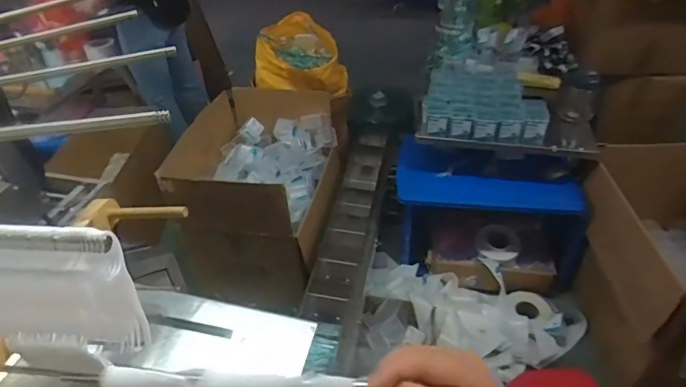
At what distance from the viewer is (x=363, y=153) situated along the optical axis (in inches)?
82.58

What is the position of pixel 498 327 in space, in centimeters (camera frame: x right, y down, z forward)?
(55.9, 48.2, 169.1)

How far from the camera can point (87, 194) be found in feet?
3.50

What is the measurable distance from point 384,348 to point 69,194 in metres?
1.02

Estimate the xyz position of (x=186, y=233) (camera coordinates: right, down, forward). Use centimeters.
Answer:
(-54.5, 14.0, 163.8)

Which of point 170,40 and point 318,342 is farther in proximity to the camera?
point 170,40

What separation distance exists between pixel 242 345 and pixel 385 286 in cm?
123.3

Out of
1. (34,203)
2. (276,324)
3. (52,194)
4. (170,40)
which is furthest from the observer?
(170,40)

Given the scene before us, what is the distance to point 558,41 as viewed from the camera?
2086 millimetres

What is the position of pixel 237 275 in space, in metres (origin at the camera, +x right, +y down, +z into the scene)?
(-0.389, 0.301, 1.733)

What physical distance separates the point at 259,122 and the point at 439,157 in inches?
29.98

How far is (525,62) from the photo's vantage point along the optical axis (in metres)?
2.06

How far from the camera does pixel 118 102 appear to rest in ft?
7.70

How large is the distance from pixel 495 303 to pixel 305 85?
3.615 ft

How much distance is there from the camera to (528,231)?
5.948 ft

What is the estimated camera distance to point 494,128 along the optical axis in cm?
160.7

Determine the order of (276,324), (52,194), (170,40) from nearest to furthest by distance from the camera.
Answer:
(276,324)
(52,194)
(170,40)

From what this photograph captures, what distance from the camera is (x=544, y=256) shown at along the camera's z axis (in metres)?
1.83

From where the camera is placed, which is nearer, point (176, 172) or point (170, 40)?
point (176, 172)

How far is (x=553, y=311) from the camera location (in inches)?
72.33

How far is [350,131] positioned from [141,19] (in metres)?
1.02

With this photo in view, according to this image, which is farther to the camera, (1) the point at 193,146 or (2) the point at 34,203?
(1) the point at 193,146

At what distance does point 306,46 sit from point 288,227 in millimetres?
976
